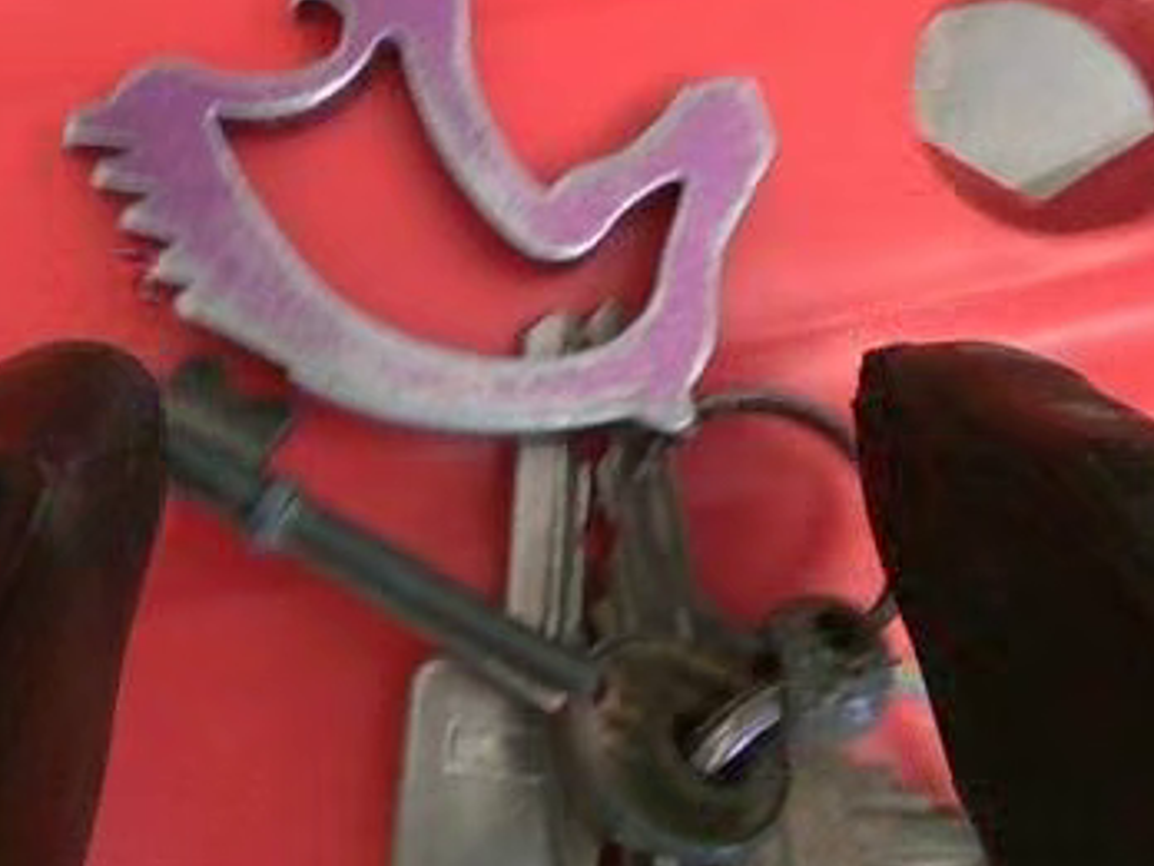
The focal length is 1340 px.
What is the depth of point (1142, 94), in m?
0.131
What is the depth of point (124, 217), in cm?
11.3
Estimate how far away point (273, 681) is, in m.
0.112
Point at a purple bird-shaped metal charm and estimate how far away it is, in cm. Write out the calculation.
Location: (237, 277)
Edge pixels: (193, 64), (716, 331)
Apparent span = sqrt((716 - 193)**2 + (331 - 64)**2) = 587 px
Actual span ~ 5.1 cm
Distance = focal length * actual span / apparent span = 1340 * 5.1 / 587 = 11.6 cm
